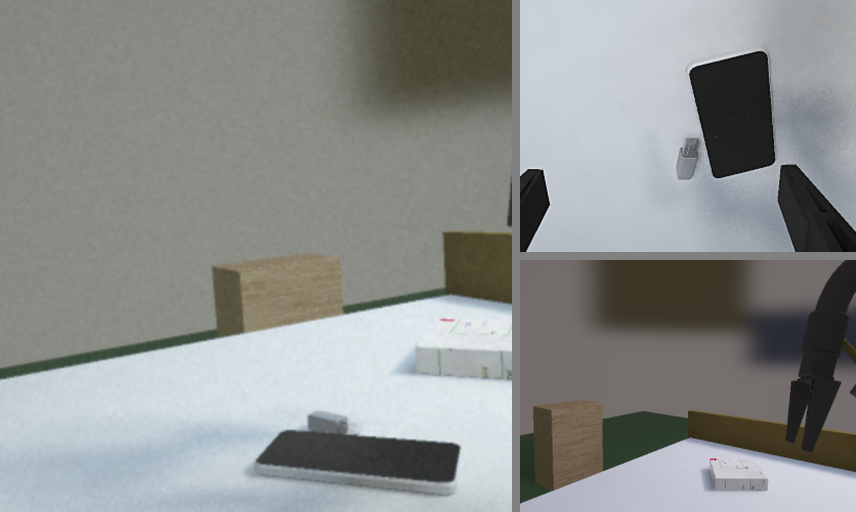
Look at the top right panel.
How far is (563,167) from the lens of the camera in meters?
0.343

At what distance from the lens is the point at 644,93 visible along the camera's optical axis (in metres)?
0.301

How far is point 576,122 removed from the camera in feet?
1.019

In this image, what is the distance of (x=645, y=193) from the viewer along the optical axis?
385 millimetres

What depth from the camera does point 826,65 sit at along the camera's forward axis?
1.014 feet

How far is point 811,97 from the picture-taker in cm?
33.1

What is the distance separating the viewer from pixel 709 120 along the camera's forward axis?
320 mm

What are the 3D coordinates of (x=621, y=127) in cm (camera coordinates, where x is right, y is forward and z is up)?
(-5.8, 32.2, 0.0)

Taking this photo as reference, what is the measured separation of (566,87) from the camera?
0.286 metres

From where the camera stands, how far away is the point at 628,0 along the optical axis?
0.806 ft
